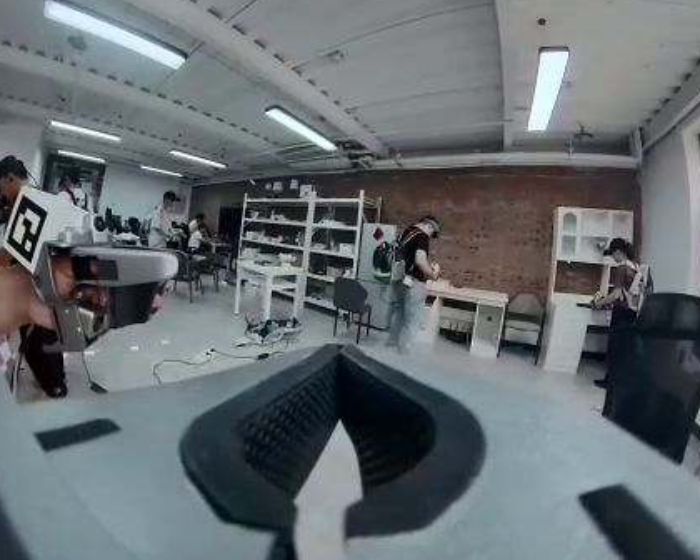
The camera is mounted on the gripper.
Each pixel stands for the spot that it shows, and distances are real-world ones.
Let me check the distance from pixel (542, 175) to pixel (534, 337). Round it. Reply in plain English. The segment joining pixel (542, 175) and pixel (534, 337) has a length of 219 cm.
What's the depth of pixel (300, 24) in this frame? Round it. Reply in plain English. The depth at pixel (300, 24) is 130 cm.
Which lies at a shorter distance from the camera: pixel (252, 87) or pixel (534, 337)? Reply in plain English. The nearer to the camera, of pixel (252, 87) and pixel (534, 337), is pixel (252, 87).
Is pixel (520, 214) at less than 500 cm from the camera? Yes
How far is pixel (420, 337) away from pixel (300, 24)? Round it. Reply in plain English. Going straight from pixel (420, 337) to pixel (300, 24) covers 380 cm.
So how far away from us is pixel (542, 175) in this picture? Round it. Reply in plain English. The estimated depth of pixel (542, 175) from the camera is 284 cm.
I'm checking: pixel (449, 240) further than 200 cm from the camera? Yes
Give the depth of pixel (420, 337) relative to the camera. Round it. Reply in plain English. Pixel (420, 337) is at a depth of 353 cm.
